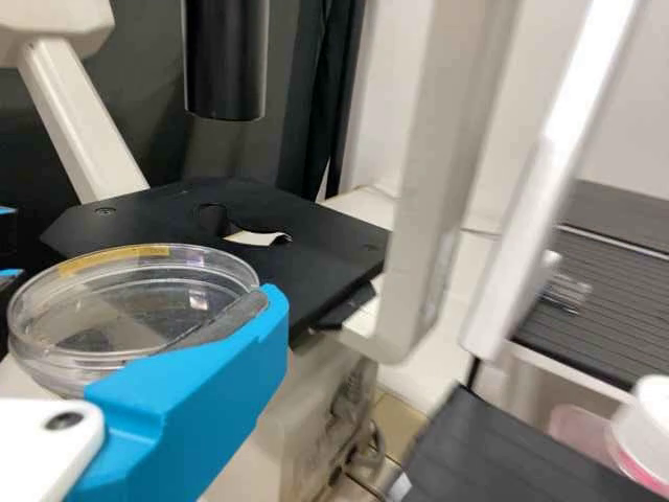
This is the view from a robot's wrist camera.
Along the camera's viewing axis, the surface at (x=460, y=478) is 0.196 m out.
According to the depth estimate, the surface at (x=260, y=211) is 0.367 m from the camera.
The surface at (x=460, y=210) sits 0.248 m from the camera.
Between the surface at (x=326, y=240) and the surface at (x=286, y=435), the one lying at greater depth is the surface at (x=326, y=240).
